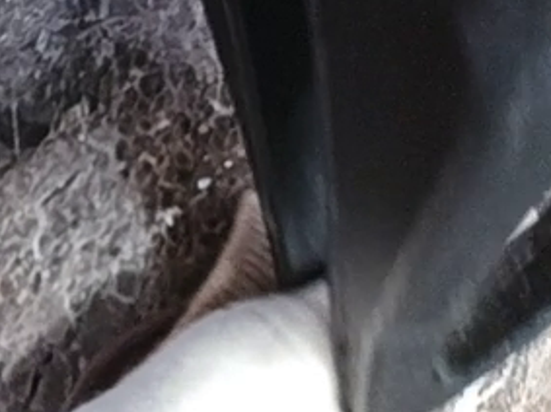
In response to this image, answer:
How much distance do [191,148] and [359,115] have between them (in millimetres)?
76

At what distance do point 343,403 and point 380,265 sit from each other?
0.04 meters

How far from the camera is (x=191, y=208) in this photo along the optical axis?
0.385 feet

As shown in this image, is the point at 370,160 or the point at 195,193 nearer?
the point at 370,160

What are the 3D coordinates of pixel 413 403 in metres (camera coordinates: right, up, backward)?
(0.019, -0.025, -0.084)

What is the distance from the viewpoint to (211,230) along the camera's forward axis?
4.63 inches

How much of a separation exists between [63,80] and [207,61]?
0.03 meters

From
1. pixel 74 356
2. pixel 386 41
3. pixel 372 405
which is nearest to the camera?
pixel 386 41

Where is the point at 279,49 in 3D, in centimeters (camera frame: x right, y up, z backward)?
(0.1, 1.7, -7.2)

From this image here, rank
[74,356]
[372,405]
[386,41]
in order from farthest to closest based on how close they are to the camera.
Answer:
[74,356] → [372,405] → [386,41]

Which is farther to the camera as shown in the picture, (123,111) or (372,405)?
(123,111)

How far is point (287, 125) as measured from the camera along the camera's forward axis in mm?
79

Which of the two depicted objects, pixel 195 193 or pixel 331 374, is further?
pixel 195 193

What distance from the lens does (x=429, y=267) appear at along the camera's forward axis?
5.3 centimetres

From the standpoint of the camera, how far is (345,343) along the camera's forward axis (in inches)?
2.95

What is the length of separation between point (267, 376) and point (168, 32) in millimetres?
71

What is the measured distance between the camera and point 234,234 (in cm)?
11.5

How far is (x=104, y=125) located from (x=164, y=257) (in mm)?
26

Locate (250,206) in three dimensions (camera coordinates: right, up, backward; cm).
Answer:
(-0.4, 0.0, -11.5)

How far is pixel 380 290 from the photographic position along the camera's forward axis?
0.195 feet

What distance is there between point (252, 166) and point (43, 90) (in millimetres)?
48

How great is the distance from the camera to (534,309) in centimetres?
7.5

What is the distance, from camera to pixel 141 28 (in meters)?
0.12
